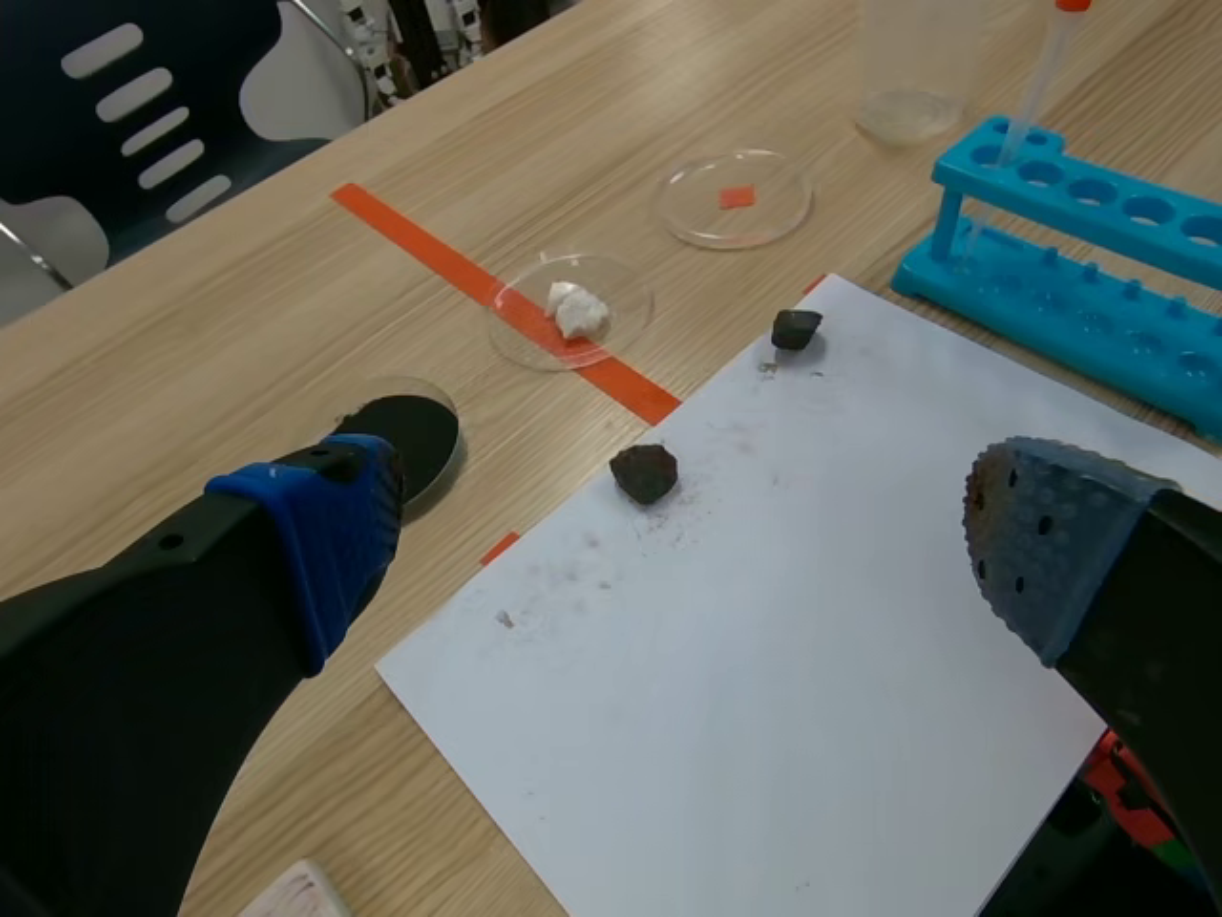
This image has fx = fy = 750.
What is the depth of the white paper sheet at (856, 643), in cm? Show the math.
Actual size ~ 21.2 cm
Edge pixels: (667, 420), (1025, 843)
Size in the image = sqrt((1025 - 667)**2 + (843 - 420)**2) = 554 px
Distance = focal length * actual size / size in the image = 750 * 21.2 / 554 = 28.7 cm
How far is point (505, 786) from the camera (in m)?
0.265
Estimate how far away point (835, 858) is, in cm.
23.7
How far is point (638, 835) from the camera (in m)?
0.250
